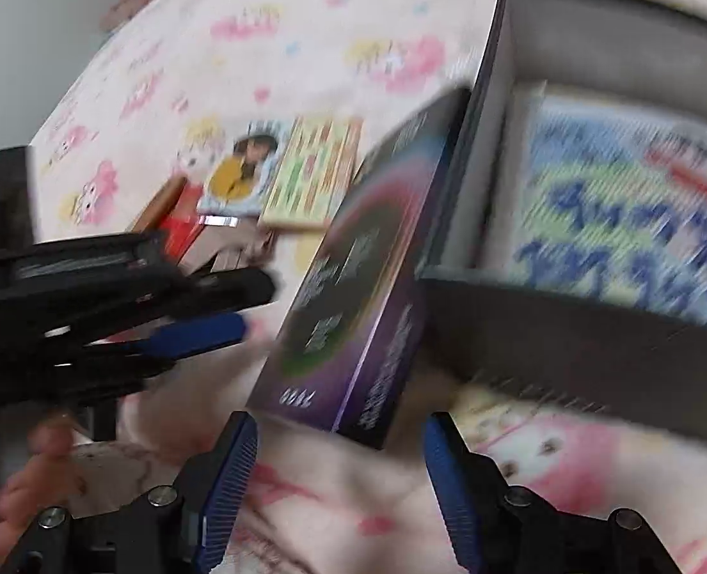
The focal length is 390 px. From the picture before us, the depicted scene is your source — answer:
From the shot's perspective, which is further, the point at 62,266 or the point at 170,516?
the point at 62,266

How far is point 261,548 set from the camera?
169mm

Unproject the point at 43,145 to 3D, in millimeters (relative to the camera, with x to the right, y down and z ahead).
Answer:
(-549, -270, 510)

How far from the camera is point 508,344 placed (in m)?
0.120

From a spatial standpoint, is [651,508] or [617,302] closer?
[617,302]

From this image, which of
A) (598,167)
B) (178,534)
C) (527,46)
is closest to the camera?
(178,534)

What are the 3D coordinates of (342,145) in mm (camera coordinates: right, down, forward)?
(-7, -103, 272)

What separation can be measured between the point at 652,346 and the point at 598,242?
92 millimetres

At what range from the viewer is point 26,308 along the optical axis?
0.278 ft

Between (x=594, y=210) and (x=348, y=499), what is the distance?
18.3 centimetres

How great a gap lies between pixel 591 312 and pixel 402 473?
112 millimetres

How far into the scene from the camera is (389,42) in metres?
0.318

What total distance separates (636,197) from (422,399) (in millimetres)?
152

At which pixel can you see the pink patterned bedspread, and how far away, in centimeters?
(319, 34), 35.4 centimeters

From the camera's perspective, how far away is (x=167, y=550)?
0.058 meters

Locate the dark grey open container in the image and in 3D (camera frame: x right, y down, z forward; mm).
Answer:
(633, 354), at (79, 17, 90)

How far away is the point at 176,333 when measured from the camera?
0.171 m

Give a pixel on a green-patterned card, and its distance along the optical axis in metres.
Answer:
(309, 175), 0.261 metres

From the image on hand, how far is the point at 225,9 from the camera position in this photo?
0.401 metres

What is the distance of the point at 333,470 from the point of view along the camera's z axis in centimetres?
16.7
